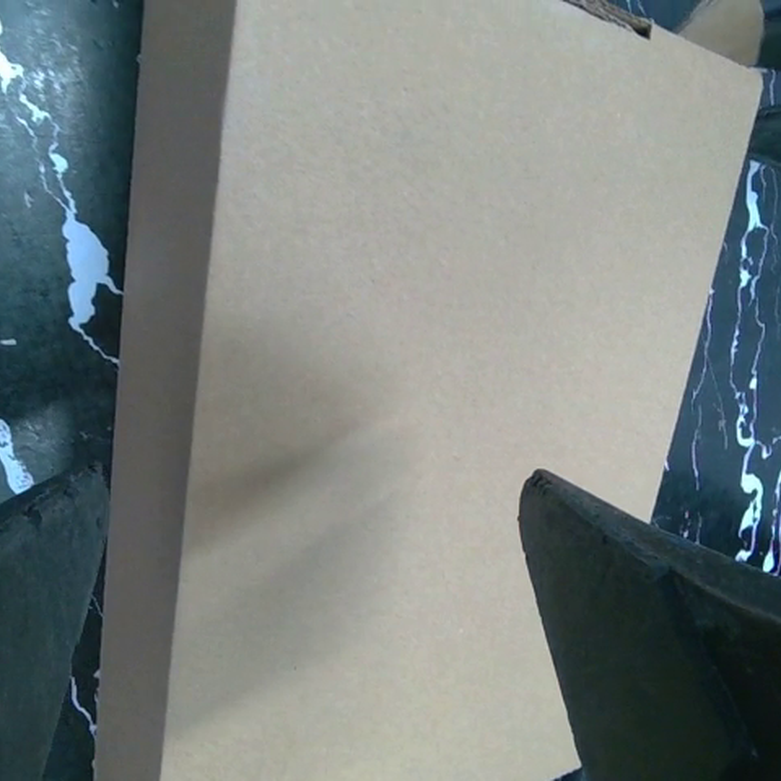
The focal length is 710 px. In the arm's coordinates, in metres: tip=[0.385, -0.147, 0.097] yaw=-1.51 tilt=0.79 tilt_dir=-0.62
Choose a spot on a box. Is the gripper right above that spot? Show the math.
Box: at (438, 171)
Going straight down, the gripper lands at: (276, 458)
Error right in the picture ~ 0.043 m
Error up in the picture ~ 0.064 m
Picture right, in the arm's axes = (cos(yaw), sin(yaw)) = (cos(-1.51), sin(-1.51)) = (0.061, -0.998)
Picture up, in the arm's axes = (-sin(yaw), cos(yaw)) = (0.998, 0.061)
Move = error right * picture right + error up * picture up = 0.043 * (0.061, -0.998) + 0.064 * (0.998, 0.061) = (0.066, -0.039) m
Goal = tip + move = (0.385, -0.147) + (0.066, -0.039) = (0.451, -0.186) m
Length of the move = sqrt(0.066**2 + (-0.039)**2) = 0.077 m
Lined up (within 0.02 m)? 0.077 >= 0.02, so no
